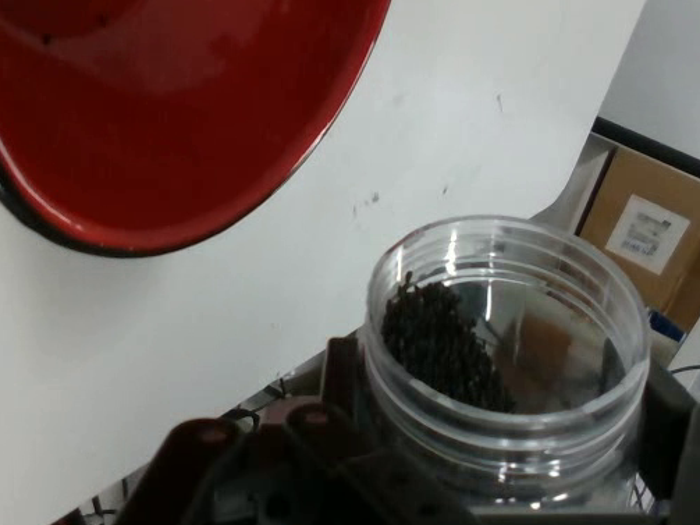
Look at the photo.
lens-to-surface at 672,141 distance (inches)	46.3
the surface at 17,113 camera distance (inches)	8.2
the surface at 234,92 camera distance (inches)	10.7
